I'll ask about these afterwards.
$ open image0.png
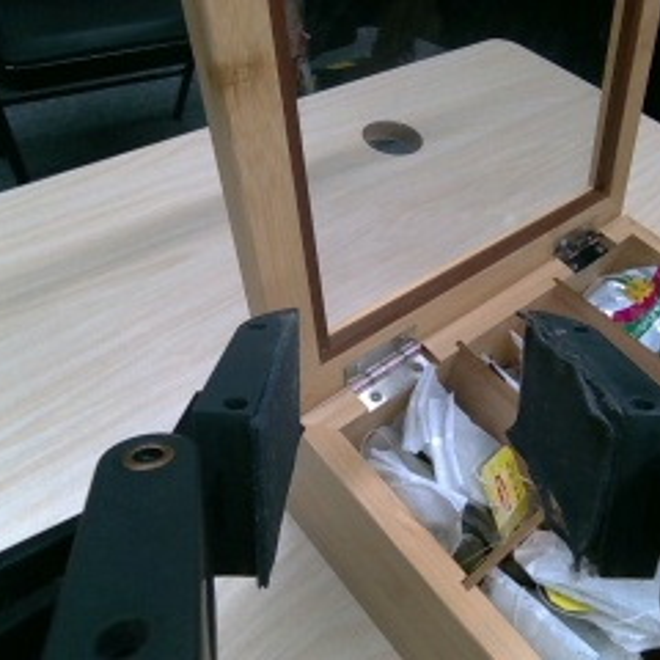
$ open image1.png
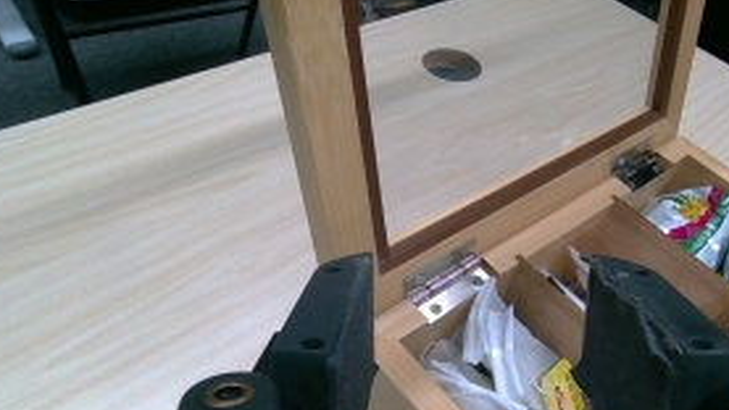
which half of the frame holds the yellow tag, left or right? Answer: right
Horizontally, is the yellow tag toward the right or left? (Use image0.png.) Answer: right
